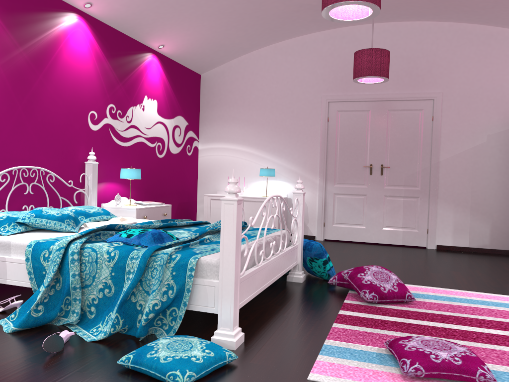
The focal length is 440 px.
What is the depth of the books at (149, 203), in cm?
513.5
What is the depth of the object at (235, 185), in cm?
658.6
